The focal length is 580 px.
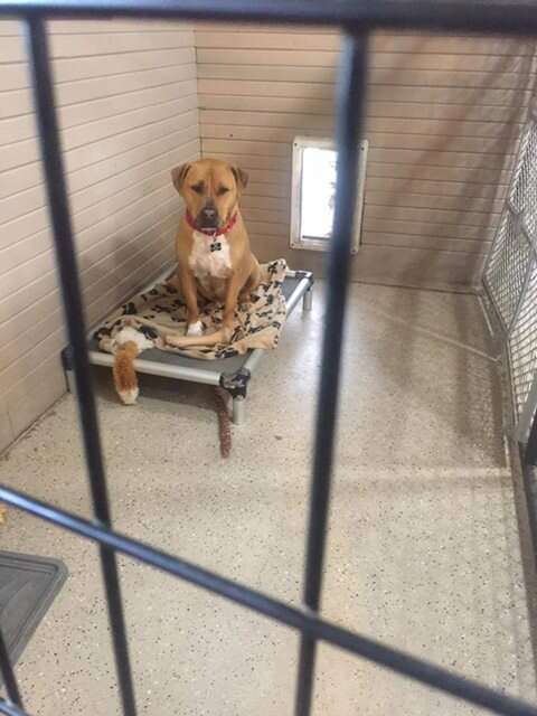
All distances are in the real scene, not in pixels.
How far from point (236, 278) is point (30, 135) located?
91 cm

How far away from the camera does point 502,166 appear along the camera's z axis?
9.72 ft

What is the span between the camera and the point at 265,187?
324 centimetres

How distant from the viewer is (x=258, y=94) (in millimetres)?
3039

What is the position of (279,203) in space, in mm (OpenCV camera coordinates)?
(60, -870, 3264)

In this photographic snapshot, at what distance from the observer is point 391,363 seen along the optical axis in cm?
257

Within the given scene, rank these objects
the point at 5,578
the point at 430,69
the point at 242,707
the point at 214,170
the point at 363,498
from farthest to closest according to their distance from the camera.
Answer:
the point at 430,69
the point at 214,170
the point at 363,498
the point at 5,578
the point at 242,707

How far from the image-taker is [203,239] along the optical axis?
230 cm

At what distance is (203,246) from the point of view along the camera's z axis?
7.57 ft

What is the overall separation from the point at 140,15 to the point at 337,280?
212mm

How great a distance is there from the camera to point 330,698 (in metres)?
1.29

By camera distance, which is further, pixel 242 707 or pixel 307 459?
pixel 307 459

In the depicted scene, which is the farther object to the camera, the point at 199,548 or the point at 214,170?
the point at 214,170

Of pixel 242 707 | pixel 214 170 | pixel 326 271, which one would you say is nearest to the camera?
pixel 326 271

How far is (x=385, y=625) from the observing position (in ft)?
4.75

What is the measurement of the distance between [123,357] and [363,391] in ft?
3.14

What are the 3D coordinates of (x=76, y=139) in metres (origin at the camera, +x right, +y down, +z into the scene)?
(-0.71, -0.81, 2.16)

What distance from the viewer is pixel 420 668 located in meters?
0.43

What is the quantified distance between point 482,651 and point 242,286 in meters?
1.68

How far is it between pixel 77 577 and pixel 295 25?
152 cm

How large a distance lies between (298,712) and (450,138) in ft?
9.61

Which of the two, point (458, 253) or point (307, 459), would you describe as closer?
point (307, 459)

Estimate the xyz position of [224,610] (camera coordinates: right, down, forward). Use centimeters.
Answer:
(-11, 64, 148)
